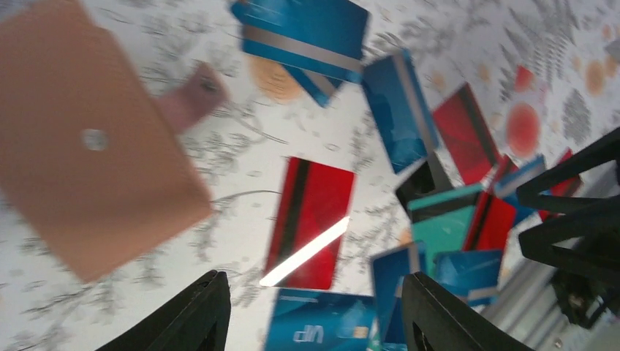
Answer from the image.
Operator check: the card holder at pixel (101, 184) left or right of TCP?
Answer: left
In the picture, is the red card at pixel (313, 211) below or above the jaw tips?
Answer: above
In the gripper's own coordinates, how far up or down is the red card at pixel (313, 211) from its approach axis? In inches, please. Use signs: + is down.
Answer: 1.7
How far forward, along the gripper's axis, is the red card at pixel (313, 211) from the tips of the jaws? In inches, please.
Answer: 4.5
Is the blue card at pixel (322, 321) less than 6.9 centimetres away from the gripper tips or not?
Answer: no
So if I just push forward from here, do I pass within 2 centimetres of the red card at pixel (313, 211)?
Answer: no
